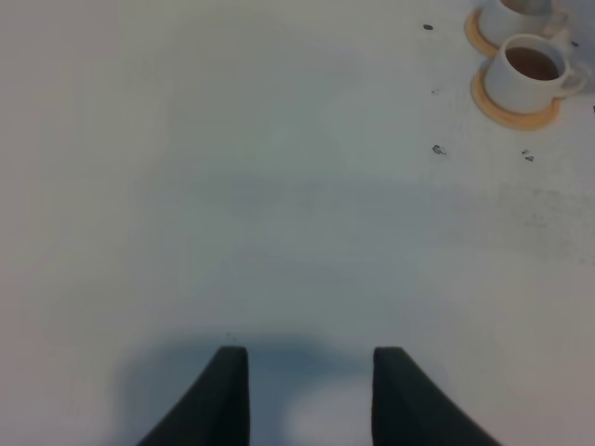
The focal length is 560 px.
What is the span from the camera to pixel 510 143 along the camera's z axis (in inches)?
17.51

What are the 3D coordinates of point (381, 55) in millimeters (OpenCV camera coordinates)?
(68, -147, 486)

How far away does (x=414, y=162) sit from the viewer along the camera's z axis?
0.424 metres

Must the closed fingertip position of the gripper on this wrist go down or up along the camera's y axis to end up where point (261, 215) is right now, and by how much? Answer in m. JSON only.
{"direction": "up", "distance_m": 0.038}

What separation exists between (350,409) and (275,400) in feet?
0.140

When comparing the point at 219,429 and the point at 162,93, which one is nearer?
the point at 219,429

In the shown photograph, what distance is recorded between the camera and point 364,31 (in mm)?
501

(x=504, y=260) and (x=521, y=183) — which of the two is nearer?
(x=504, y=260)

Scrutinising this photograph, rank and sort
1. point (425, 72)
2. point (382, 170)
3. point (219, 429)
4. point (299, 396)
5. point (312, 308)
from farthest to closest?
point (425, 72)
point (382, 170)
point (312, 308)
point (299, 396)
point (219, 429)

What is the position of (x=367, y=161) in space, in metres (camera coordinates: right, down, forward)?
(0.049, -0.049, 0.420)

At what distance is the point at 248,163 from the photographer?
408 millimetres

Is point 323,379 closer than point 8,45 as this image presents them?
Yes

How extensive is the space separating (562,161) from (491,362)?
187 millimetres

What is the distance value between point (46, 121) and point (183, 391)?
22.6cm

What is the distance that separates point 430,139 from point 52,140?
0.913 ft

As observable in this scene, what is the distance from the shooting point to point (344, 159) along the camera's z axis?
419 millimetres

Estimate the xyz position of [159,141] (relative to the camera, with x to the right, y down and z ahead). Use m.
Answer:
(-0.104, -0.062, 0.411)

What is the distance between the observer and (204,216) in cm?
38.0

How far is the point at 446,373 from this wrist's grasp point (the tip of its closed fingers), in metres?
0.232

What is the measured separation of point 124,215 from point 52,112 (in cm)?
10.7

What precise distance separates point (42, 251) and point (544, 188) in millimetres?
351

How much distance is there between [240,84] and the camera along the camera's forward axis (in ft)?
1.477

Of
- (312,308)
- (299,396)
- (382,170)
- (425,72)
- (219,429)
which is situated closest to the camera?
(219,429)

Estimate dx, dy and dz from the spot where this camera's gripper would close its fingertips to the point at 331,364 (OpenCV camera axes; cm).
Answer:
(1.3, 5.1, 20.7)

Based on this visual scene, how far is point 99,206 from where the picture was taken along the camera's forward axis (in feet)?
1.233

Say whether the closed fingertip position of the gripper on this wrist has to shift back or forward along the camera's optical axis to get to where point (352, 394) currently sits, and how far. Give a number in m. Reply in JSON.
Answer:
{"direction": "forward", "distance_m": 0.199}

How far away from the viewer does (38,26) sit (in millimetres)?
463
